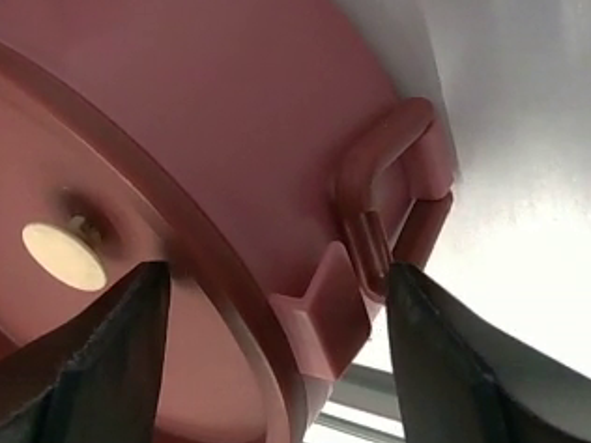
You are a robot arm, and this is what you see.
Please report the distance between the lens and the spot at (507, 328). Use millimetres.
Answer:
I'd say 203 mm.
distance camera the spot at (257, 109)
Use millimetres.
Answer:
The camera is 140 mm from the spot at (257, 109).
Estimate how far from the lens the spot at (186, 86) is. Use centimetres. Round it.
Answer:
It's about 13 cm away.
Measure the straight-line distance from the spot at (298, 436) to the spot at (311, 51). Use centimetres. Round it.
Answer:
Around 8 cm.
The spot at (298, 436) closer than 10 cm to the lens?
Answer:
no
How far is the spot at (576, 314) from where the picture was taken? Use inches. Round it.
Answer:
It's roughly 7 in from the lens.
